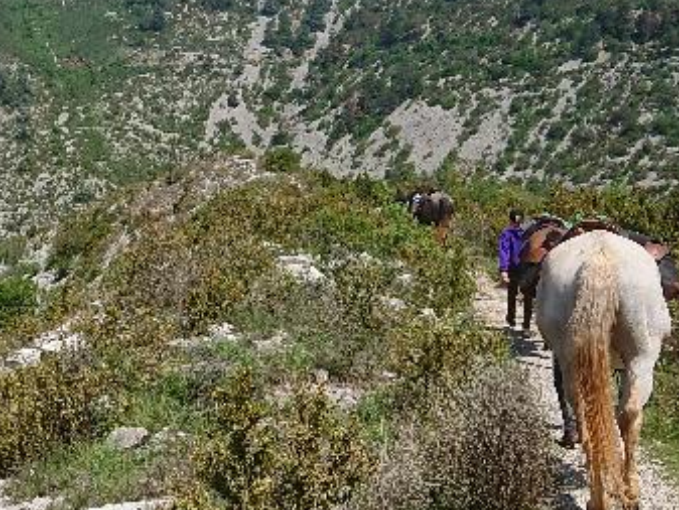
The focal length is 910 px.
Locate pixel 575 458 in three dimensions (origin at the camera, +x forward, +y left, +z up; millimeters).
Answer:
(10346, -2328, -2062)

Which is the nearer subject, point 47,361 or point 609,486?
point 609,486

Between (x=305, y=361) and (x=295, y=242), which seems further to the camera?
(x=295, y=242)

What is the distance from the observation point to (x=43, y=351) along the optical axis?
12623mm

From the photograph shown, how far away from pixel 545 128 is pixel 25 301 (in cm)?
5554

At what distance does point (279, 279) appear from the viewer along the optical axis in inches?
597

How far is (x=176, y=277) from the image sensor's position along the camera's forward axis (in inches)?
634

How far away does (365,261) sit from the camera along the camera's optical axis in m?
16.4

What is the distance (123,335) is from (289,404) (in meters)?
4.46

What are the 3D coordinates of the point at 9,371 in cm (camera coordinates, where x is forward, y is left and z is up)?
(1244, 464, -168)

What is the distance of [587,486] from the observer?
9788 mm

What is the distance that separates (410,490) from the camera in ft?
27.3

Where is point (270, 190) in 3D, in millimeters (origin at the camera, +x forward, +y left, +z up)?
(25343, 1947, 1776)

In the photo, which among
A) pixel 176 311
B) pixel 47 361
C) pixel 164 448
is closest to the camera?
pixel 164 448

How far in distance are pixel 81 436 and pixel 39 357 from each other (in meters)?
3.52

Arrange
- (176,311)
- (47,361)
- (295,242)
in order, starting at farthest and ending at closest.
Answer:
(295,242) → (176,311) → (47,361)

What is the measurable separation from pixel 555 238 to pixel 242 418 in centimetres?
716

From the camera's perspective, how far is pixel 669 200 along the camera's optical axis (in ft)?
77.3

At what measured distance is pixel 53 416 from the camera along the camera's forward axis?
10.5 m

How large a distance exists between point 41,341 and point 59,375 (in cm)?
442

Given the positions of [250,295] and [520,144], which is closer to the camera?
[250,295]

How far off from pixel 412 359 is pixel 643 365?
8.38ft

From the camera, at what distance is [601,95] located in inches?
2902
